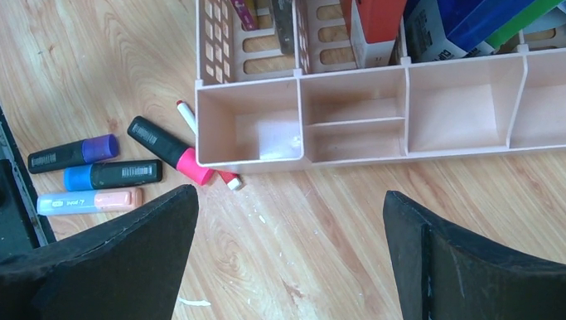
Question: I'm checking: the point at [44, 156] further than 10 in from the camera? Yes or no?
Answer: Yes

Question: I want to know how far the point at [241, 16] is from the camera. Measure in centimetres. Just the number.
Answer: 34.4

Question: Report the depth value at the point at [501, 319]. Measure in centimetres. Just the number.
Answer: 5.8

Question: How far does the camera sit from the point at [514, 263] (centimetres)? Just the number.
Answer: 6.8

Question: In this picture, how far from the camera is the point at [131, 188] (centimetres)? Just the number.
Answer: 37.5

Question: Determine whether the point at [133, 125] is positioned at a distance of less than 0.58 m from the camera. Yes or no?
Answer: Yes

